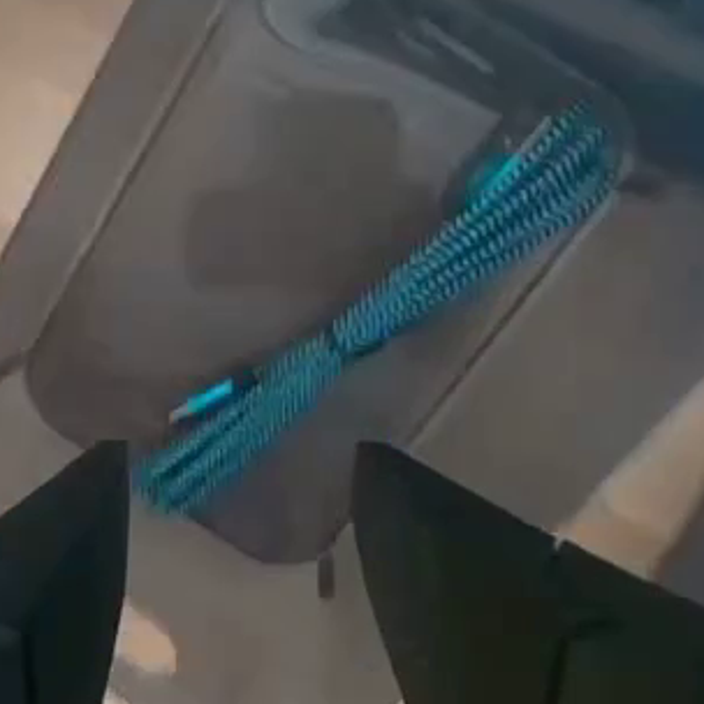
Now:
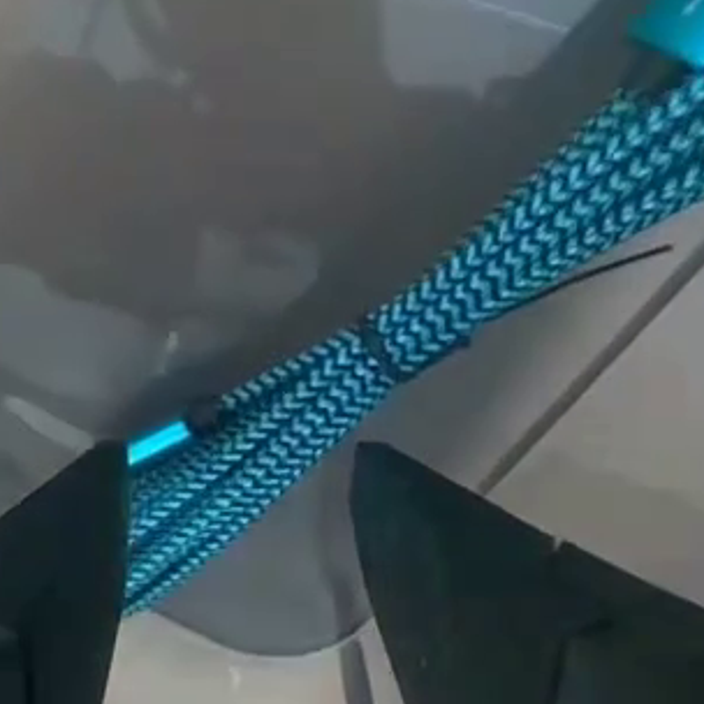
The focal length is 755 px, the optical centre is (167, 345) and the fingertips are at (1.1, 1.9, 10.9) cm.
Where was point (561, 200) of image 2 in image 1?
[432, 252]
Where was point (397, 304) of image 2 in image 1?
[349, 314]
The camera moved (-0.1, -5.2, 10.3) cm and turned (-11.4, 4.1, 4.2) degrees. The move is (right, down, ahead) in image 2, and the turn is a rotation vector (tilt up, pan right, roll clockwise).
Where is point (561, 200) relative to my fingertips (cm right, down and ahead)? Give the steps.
Same point in image 1: (432, 252)
Lens distortion: small
Without the rotation = (432, 252) rotated by (11.4, -4.1, -4.2) degrees = (370, 79)
Disparity in x = 370 − 561 = -191 px
Pixels from centre = 370 − 167 = 203 px
Depth = (focal length × move right − pixels from centre × move ahead) ÷ disparity = (755 × (-0.1) − 203 × 10.3) ÷ (-191) = (-75.5 − 2090.9) ÷ (-191) = -2166.4 ÷ (-191) = 11.3 cm
Right of the camera = (x − centre x) × depth ÷ focal length = (561 − 167) × 11.3 ÷ 755 = 5.9 cm
Down from the camera = (y − centre y) × depth ÷ focal length = (200 − 345) × 11.3 ÷ 755 = -2.2 cm
Offset = (right, down, depth) − fingertips = (5.9, -2.2, 11.3) − (1.1, 1.9, 10.9) = (4.8, -4.1, 0.4) cm
If I closed now, would that point be between the fingertips? no
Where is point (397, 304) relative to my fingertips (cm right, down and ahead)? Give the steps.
Same point in image 1: (349, 314)
Lens distortion: small
Without the rotation = (349, 314) rotated by (11.4, -4.1, -4.2) degrees = (289, 150)
Disparity in y = 150 − 304 = -154 px
Pixels from centre = 150 − 345 = -195 px
Depth = (focal length × move down − pixels from centre × move ahead) ÷ disparity = (755 × (-5.2) − (-195) × 10.3) ÷ (-154) = (-3926 − (-2008.5)) ÷ (-154) = -1917.5 ÷ (-154) = 12.5 cm
Right of the camera = (x − centre x) × depth ÷ focal length = (397 − 167) × 12.5 ÷ 755 = 3.8 cm
Down from the camera = (y − centre y) × depth ÷ focal length = (304 − 345) × 12.5 ÷ 755 = -0.7 cm
Offset = (right, down, depth) − fingertips = (3.8, -0.7, 12.5) − (1.1, 1.9, 10.9) = (2.7, -2.6, 1.6) cm
If I closed now, would that point be between the fingertips? no
